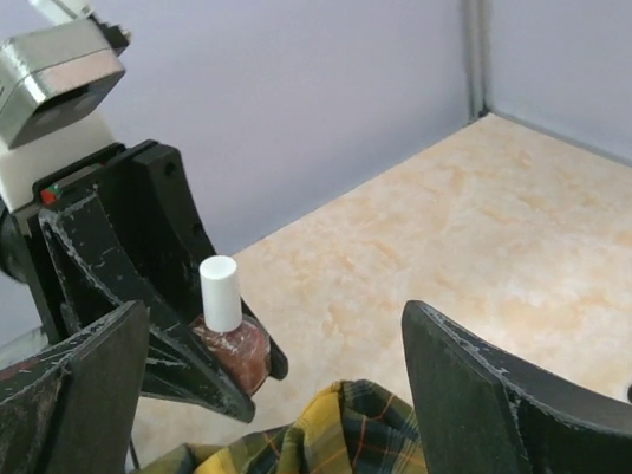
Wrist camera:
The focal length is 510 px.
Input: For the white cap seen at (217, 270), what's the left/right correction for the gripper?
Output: Left by 25 millimeters
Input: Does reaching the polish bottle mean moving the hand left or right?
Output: Left
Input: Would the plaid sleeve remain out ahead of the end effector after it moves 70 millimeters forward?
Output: No
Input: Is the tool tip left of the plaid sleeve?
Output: Yes
